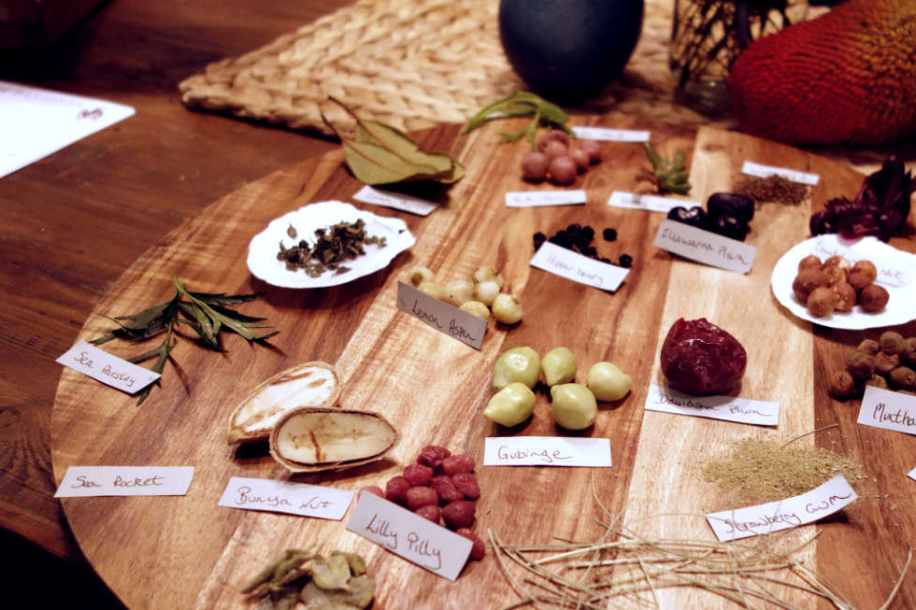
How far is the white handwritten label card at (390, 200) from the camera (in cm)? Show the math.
Endpoints: (356, 192), (435, 210)
Actual size ≈ 5.1 cm
Size in pixels = √((435 - 356)² + (210 - 192)²) = 81 px
Focal length ≈ 880 px
Distance from the camera = focal length × actual size / size in pixels = 880 × 5.1 / 81 = 55.4 cm
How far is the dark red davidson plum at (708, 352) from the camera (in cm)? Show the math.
Endpoints: (659, 357), (747, 357)
Actual size ≈ 4.2 cm
Size in pixels = 747 - 659 = 88 px
Distance from the camera = focal length × actual size / size in pixels = 880 × 4.2 / 88 = 42.0 cm
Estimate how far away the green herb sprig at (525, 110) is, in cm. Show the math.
Endpoints: (465, 124), (575, 135)
Actual size ≈ 7.9 cm
Size in pixels = √((575 - 465)² + (135 - 124)²) = 111 px
Distance from the camera = focal length × actual size / size in pixels = 880 × 7.9 / 111 = 62.6 cm
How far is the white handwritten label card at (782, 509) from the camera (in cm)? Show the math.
Endpoints: (713, 532), (855, 490)
Actual size ≈ 6.4 cm
Size in pixels = √((855 - 713)² + (532 - 490)²) = 148 px
Distance from the camera = focal length × actual size / size in pixels = 880 × 6.4 / 148 = 38.1 cm
